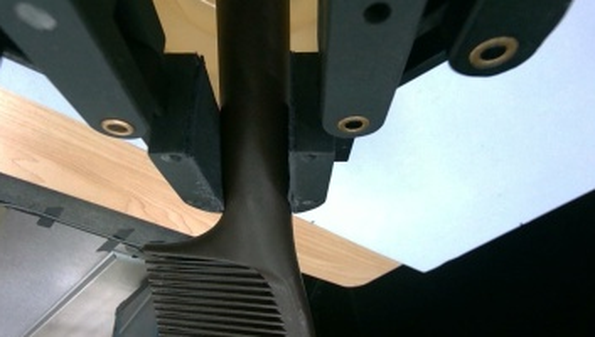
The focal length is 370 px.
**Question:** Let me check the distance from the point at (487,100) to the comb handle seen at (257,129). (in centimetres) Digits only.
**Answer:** 23.0

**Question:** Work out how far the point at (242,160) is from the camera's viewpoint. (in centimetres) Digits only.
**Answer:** 9.4

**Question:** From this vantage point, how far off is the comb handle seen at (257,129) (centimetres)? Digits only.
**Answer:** 9.2

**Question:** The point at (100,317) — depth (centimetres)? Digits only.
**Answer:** 200.3

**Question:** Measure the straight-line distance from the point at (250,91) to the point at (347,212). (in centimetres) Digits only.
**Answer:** 26.6

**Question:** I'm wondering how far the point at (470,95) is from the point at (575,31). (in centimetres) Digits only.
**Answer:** 6.7

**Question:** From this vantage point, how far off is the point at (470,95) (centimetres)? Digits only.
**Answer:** 26.0

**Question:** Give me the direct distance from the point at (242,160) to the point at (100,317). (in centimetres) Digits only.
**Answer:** 235.8

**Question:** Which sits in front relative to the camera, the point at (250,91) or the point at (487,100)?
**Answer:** point at (250,91)

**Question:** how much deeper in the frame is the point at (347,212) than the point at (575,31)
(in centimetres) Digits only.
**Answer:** 10.8

